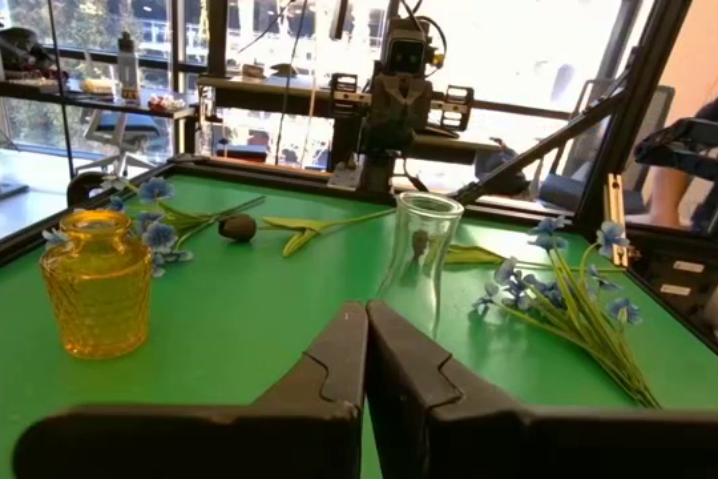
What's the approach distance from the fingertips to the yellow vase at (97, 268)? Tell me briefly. 0.171 meters along the approach axis.
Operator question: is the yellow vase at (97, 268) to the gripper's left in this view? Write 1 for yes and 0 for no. 1
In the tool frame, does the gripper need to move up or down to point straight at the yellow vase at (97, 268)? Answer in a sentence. The gripper should go down.
